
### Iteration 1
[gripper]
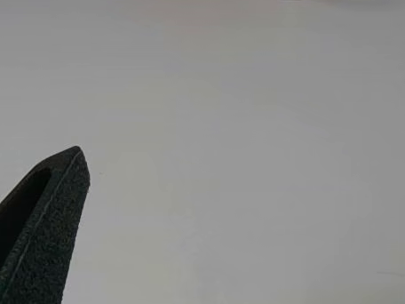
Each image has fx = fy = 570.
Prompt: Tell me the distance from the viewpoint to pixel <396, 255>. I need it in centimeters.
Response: 25.9 centimetres

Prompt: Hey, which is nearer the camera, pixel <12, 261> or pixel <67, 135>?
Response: pixel <12, 261>

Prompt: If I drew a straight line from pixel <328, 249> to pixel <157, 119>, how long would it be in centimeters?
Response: 14.0 centimetres


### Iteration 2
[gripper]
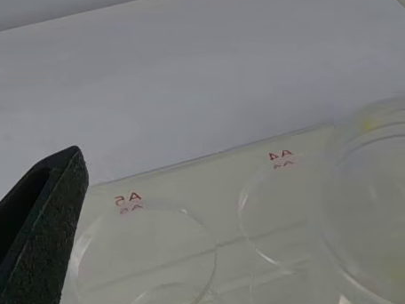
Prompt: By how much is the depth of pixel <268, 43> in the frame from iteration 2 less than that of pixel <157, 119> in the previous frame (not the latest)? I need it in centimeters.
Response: 8.0 centimetres

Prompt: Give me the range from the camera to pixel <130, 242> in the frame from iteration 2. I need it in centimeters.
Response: 21.1 centimetres

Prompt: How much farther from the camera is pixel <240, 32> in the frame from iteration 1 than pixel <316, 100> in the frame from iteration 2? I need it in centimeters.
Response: 17.5 centimetres

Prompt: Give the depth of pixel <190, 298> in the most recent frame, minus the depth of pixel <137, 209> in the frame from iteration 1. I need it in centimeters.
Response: -10.7 centimetres

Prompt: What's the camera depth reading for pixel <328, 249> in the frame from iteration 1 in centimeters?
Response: 26.6 centimetres

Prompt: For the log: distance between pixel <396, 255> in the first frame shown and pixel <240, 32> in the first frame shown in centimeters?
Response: 22.1 centimetres

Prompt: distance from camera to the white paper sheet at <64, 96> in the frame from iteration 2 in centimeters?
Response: 26.4 centimetres

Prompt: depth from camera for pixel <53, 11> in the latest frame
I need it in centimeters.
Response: 30.9 centimetres

